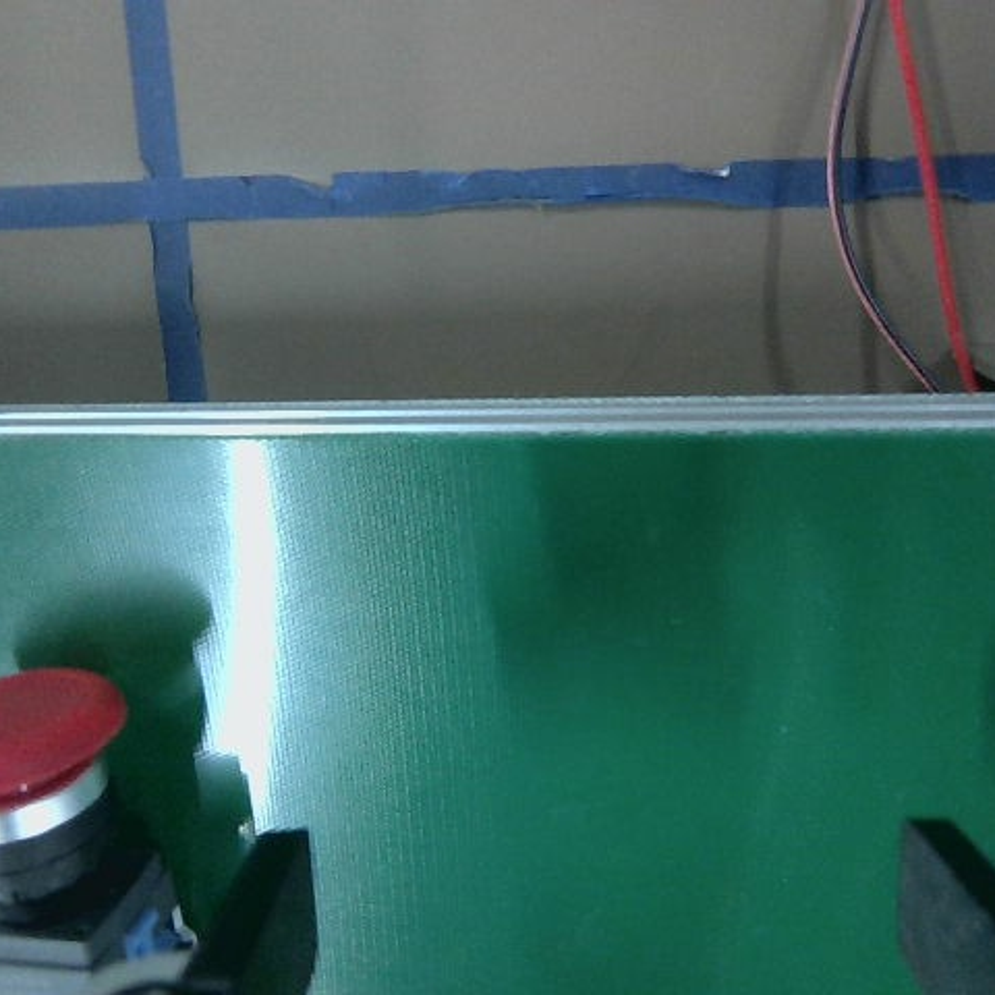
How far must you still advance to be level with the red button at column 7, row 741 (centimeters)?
0.7 centimeters
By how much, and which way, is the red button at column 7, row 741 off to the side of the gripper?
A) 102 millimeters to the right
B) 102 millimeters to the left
B
